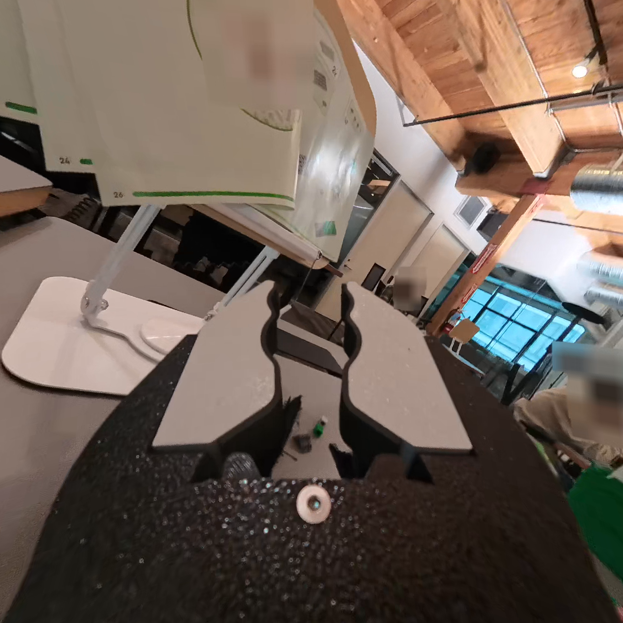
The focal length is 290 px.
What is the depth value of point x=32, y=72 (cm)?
About 12.1 cm

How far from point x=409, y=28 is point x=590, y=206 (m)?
About 2.686 m

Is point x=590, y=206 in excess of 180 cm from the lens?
Yes

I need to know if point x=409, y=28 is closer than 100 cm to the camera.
No

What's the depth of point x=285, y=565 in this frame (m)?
About 0.044 m

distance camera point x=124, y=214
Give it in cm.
About 318.7 cm

